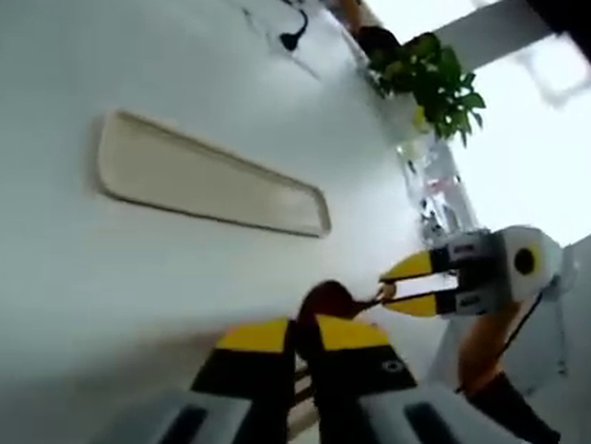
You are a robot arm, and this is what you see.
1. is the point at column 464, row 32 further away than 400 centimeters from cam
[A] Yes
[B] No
[B]
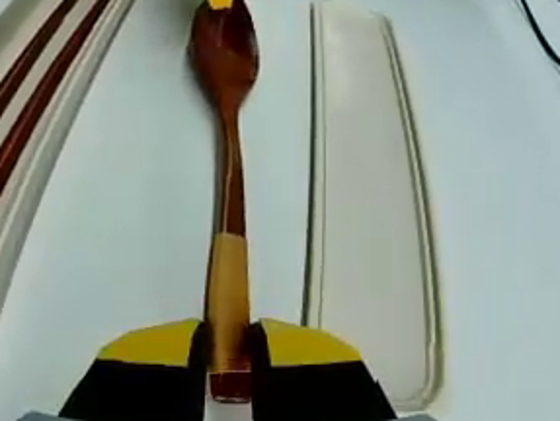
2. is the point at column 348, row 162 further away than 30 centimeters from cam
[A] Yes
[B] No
[B]
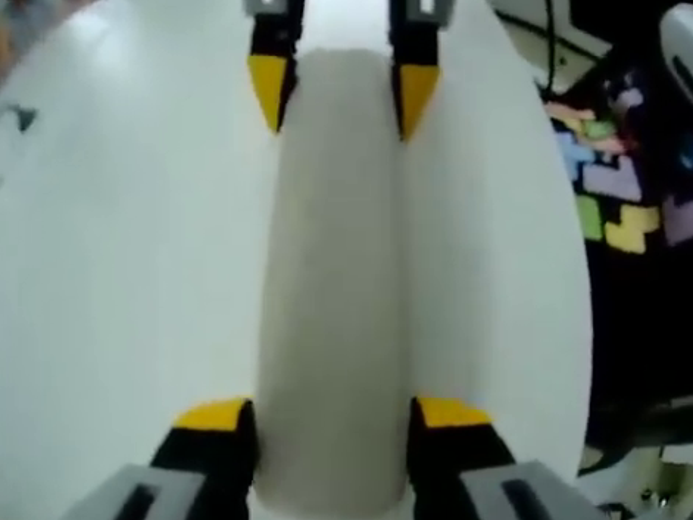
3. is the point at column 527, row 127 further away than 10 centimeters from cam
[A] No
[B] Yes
[B]
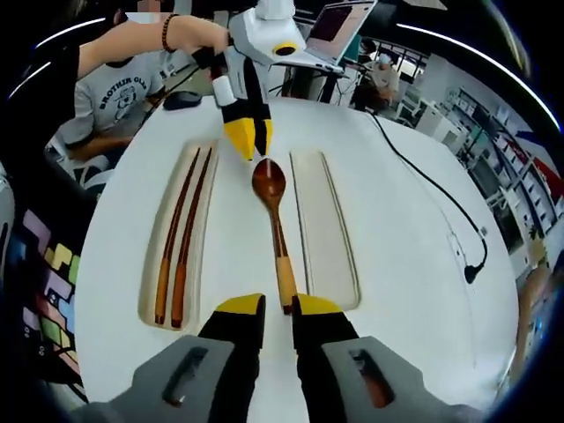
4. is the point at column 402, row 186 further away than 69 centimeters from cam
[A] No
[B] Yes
[A]
